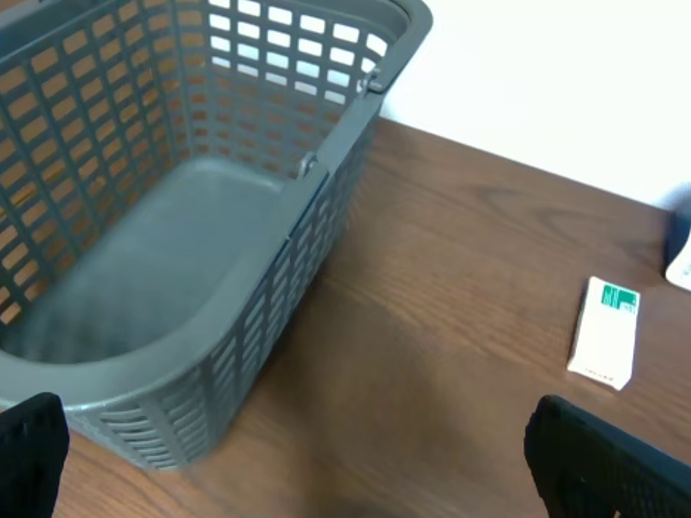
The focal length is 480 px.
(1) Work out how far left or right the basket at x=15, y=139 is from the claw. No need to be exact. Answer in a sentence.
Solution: Lining my fingers up with the basket at x=15, y=139 takes a sideways move of 229 mm to the left.
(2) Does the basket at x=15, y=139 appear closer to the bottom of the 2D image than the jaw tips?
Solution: No.
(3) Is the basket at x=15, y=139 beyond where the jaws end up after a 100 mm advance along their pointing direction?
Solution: yes
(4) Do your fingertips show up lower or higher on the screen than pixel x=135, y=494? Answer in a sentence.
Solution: In the camera image, the fingertips appear higher than pixel x=135, y=494.
